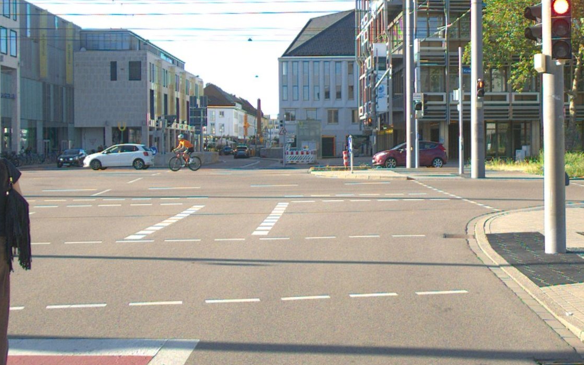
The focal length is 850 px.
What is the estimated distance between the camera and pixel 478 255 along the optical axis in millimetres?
11074

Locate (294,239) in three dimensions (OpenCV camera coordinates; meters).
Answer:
(0.04, 0.81, 12.88)

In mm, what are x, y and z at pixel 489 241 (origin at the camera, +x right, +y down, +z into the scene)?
(2941, 850, 12479)

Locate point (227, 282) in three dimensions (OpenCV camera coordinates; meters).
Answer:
(-0.68, 1.01, 9.17)

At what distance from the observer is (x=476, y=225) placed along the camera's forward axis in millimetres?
14738

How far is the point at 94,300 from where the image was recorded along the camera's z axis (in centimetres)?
822

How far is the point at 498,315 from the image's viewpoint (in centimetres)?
737

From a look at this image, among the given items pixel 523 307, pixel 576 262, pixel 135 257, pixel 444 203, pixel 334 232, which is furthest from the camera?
pixel 444 203

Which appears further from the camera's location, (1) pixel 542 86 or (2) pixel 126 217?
(1) pixel 542 86

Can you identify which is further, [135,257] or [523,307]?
[135,257]

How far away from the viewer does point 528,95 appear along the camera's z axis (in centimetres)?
6597

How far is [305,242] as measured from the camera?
497 inches

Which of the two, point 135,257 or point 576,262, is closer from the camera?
point 576,262

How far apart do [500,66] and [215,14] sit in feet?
92.2

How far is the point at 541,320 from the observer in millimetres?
7138

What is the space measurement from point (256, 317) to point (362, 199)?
1372cm

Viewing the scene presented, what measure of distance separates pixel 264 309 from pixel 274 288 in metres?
0.93

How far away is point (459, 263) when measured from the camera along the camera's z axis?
1028 cm

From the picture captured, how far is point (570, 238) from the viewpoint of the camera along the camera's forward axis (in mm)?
12243

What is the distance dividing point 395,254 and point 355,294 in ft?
9.45

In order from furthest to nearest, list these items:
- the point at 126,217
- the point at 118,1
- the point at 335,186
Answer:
1. the point at 118,1
2. the point at 335,186
3. the point at 126,217

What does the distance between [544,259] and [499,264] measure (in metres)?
0.61

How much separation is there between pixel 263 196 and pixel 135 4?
48.2ft
